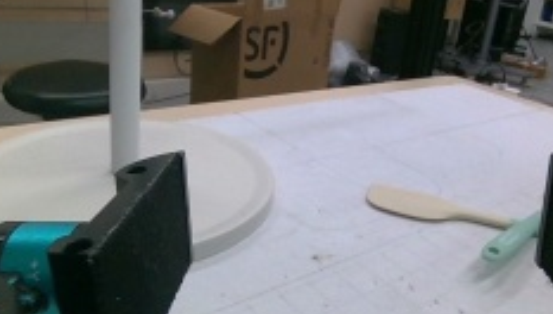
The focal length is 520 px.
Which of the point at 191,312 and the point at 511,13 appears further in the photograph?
the point at 511,13

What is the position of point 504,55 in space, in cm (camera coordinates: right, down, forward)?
(180.8, -80.1, 395.1)

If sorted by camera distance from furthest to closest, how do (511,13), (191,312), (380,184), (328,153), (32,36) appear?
1. (511,13)
2. (32,36)
3. (328,153)
4. (380,184)
5. (191,312)

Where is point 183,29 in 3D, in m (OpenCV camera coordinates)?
(-0.325, -0.453, 1.866)

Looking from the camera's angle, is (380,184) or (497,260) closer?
(497,260)

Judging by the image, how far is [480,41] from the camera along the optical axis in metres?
3.788

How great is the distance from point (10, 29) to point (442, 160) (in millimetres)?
1774

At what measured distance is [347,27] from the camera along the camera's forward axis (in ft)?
11.317

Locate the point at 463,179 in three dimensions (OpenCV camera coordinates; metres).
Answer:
(0.162, 0.019, 0.434)

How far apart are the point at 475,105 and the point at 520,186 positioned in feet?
0.807

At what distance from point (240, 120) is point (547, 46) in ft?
17.816

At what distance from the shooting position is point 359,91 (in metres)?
0.708

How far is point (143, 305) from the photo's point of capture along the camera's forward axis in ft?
0.278

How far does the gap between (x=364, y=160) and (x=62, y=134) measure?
0.817ft

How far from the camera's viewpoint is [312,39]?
2050 millimetres

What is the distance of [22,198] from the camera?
0.326 m

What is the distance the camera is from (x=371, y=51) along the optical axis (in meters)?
3.610

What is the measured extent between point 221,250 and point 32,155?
16.9 cm

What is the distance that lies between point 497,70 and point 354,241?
3.779 metres

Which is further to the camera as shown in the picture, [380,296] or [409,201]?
[409,201]

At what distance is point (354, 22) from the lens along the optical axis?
346.8cm

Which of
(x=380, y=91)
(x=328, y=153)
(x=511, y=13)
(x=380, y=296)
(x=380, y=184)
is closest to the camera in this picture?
(x=380, y=296)

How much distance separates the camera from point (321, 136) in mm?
496
